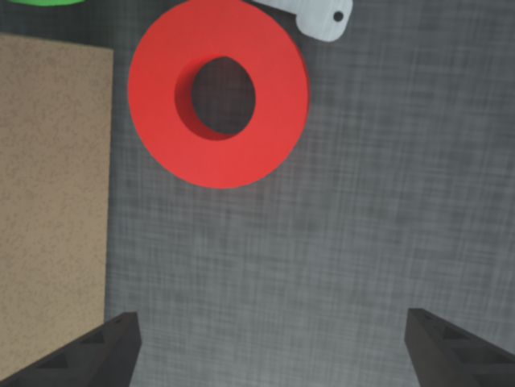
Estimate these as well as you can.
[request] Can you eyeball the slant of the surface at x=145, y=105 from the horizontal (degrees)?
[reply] 0°
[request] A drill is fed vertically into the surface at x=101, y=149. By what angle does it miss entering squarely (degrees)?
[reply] 76°
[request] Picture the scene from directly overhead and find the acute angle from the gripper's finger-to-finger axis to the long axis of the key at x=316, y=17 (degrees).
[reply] 19°
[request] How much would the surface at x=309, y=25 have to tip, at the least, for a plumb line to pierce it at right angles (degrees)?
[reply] 0°
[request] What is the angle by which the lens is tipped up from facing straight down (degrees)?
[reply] 19°
